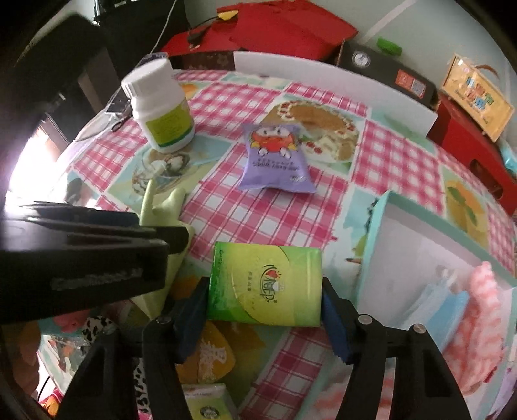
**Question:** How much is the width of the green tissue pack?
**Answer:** Approx. 6.0 centimeters.

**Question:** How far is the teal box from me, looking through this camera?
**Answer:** Approx. 11.3 centimeters.

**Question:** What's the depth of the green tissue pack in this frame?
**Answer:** Approx. 10.1 centimeters.

